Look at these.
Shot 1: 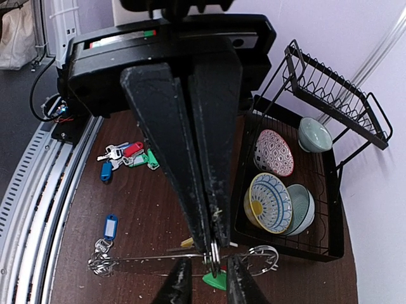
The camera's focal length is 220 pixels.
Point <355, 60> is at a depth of 53 cm.
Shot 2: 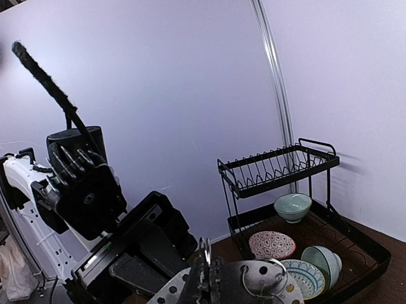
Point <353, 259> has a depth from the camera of 39 cm.
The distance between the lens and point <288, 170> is 74 cm.
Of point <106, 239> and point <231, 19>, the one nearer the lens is point <106, 239>.
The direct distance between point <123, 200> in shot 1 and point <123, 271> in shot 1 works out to 14 cm.
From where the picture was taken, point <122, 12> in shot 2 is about 53 cm away.
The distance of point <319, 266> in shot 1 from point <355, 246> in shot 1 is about 16 cm.
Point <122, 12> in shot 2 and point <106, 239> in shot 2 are 64 cm apart.
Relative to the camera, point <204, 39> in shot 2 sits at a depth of 63 cm.
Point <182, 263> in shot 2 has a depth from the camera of 13 cm.
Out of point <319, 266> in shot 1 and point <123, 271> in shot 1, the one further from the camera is point <319, 266> in shot 1.
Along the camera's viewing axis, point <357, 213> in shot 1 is 50 cm out.
